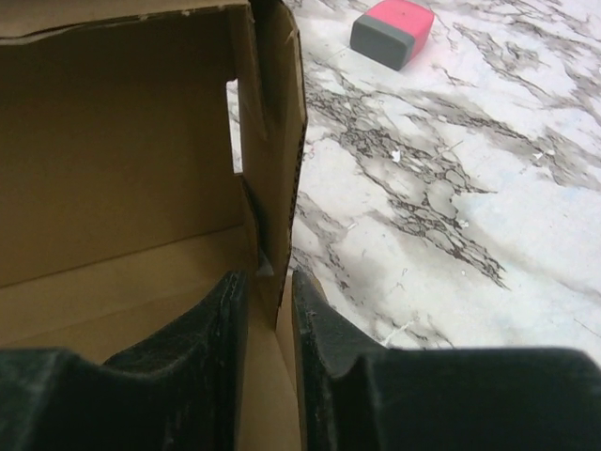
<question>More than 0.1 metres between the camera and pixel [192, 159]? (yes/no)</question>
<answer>Yes</answer>
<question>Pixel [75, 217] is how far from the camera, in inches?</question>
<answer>6.3 inches</answer>
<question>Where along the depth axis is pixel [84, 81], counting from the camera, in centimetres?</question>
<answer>12.4 centimetres</answer>
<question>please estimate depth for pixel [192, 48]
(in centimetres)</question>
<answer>12.9 centimetres</answer>
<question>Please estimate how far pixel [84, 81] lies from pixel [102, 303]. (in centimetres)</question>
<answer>9.7 centimetres</answer>
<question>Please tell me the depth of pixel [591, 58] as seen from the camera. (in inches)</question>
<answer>12.0 inches</answer>
